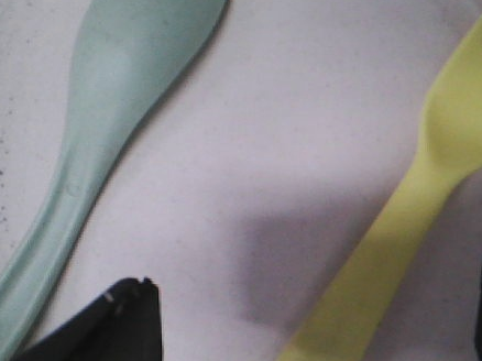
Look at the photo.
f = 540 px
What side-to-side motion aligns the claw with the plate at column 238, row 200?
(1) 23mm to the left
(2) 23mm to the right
(1) 23mm to the left

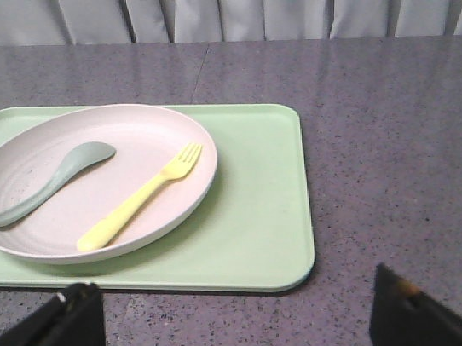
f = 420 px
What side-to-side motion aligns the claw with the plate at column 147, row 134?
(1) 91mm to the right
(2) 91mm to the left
(2) 91mm to the left

